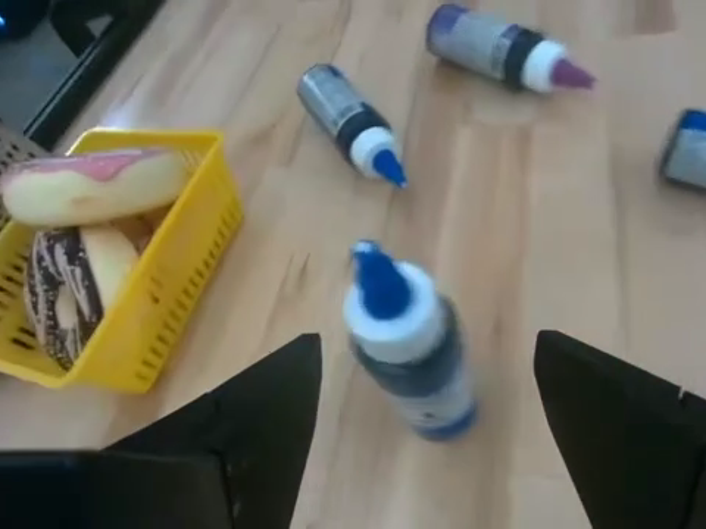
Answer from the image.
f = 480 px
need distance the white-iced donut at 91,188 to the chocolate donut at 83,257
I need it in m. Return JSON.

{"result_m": 0.035}

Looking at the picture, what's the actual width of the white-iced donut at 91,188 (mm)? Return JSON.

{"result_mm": 31}

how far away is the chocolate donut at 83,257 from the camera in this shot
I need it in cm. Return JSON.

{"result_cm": 22.5}

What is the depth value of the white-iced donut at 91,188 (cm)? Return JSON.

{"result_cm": 21.4}

